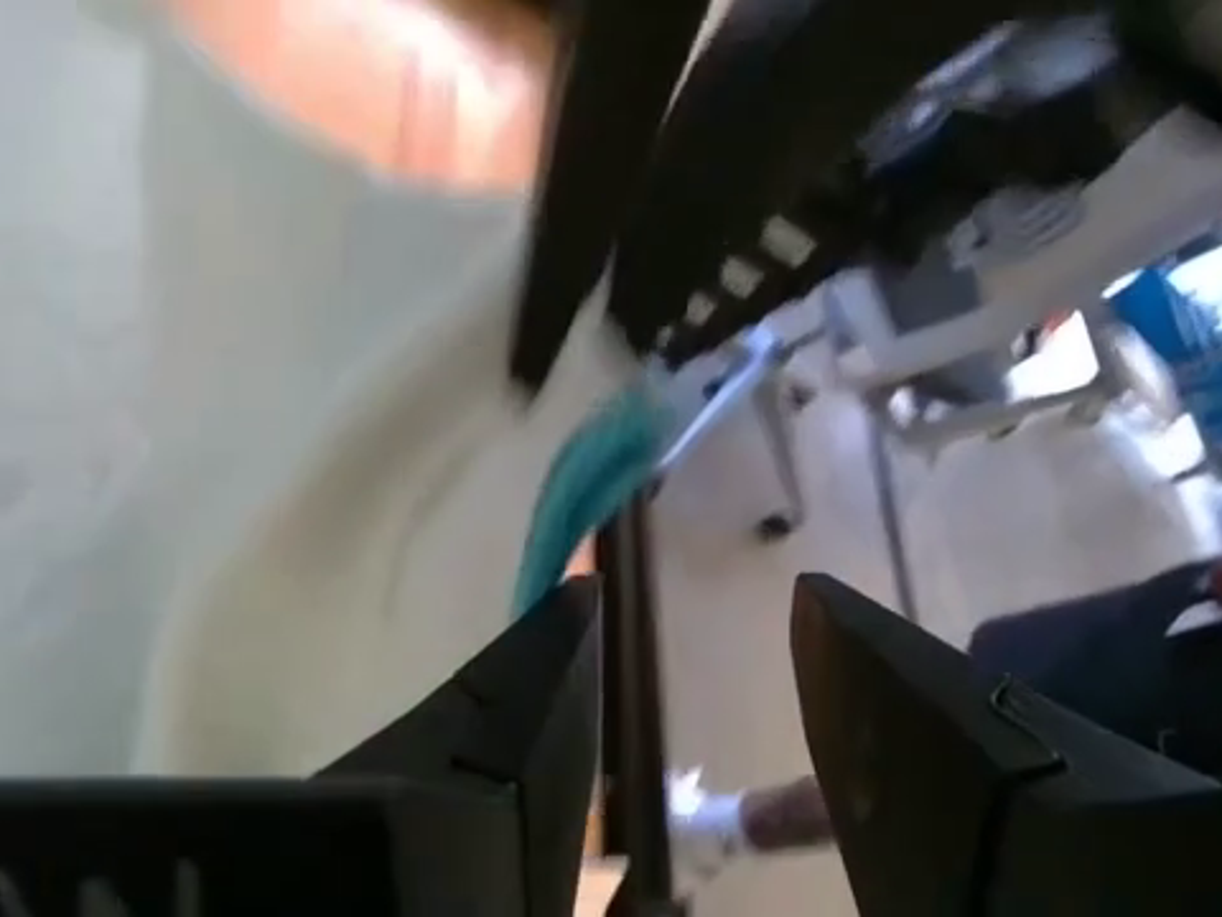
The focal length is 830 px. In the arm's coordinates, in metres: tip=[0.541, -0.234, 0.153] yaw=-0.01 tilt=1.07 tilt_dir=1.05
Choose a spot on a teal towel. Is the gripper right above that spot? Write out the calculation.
Teal towel: at (602, 467)
Where the gripper would land: (260, 765)
Gap right in the image ≈ -0.024 m (measured in the arm's xy plane; from this camera angle, the point appears right of the landing spot)
Gap up in the image ≈ 0.009 m
Image right, in the arm's axes = (cos(yaw), sin(yaw)) = (cos(-0.01), sin(-0.01)) = (1.000, -0.010)
Image up, in the arm's axes = (-sin(yaw), cos(yaw)) = (0.010, 1.000)
Move = gap right * image right + gap up * image up = -0.024 * (1.000, -0.010) + 0.009 * (0.010, 1.000) = (-0.024, 0.009) m
New position = tip + move = (0.541, -0.234) + (-0.024, 0.009) = (0.517, -0.225) m
Distance to move = sqrt((-0.024)^2 + 0.009^2) = 0.026 m
Lined up (within 0.02 m)? 0.026 >= 0.02, so no
